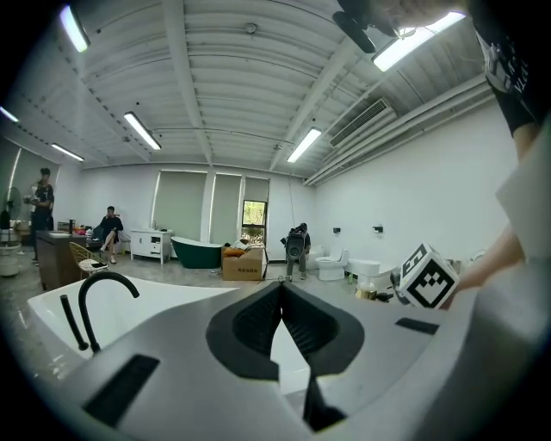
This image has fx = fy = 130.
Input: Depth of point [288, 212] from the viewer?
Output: The estimated depth of point [288, 212] from the camera is 384.8cm.
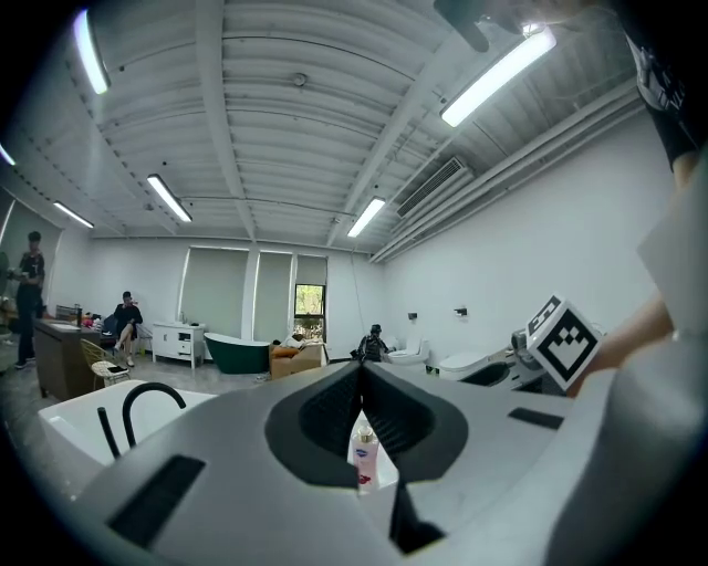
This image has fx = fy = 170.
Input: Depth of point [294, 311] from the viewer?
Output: The estimated depth of point [294, 311] from the camera is 358.2cm.
